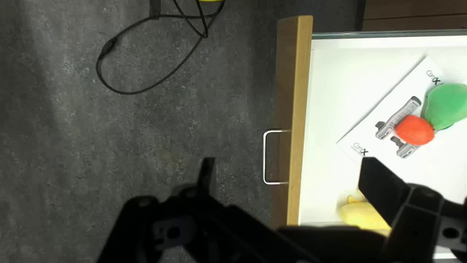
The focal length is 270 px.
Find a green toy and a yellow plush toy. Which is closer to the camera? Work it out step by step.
Green toy: pixel (446, 98), depth ≈ 44.5 cm
Yellow plush toy: pixel (359, 214), depth ≈ 52.2 cm
Depths: 44.5 < 52.2
Closer to the camera: green toy
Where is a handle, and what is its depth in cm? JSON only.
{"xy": [274, 130], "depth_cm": 45.1}
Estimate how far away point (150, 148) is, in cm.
131.1
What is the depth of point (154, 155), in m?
1.326
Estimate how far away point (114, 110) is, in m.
1.239
